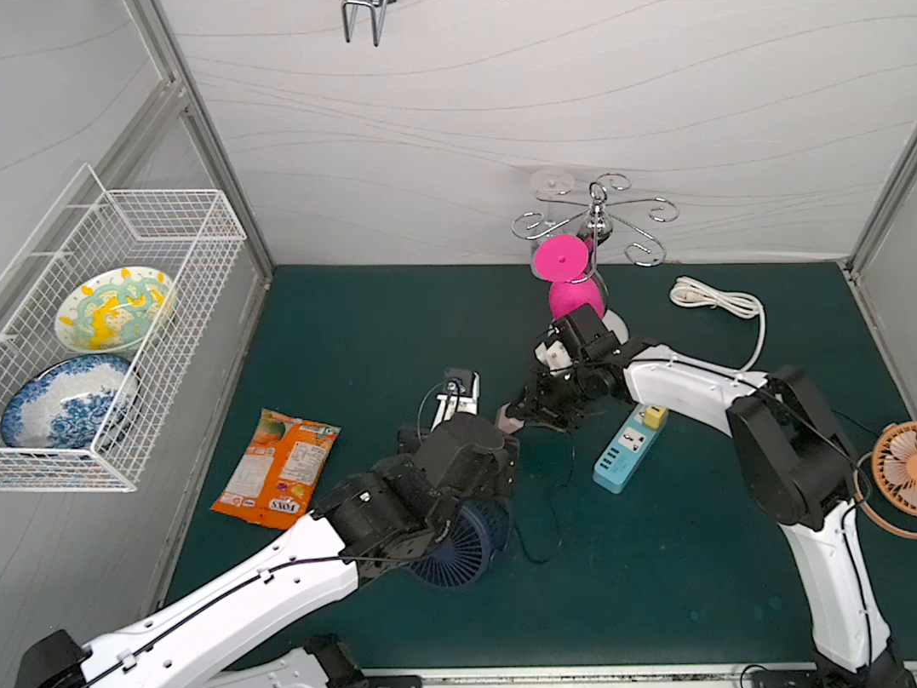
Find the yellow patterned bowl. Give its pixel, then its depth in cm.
(112, 311), 71.6 cm
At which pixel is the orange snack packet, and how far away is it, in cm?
(282, 463), 93.5 cm
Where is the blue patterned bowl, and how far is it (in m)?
(73, 402), 0.642 m
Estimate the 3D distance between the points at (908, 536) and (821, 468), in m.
0.429
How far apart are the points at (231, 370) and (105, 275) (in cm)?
46.2
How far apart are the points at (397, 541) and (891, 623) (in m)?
0.529
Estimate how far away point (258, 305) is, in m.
1.229
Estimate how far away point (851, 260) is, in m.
1.261
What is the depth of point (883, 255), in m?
1.219
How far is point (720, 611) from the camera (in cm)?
82.7
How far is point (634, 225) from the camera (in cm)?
88.3
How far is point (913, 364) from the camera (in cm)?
110.9
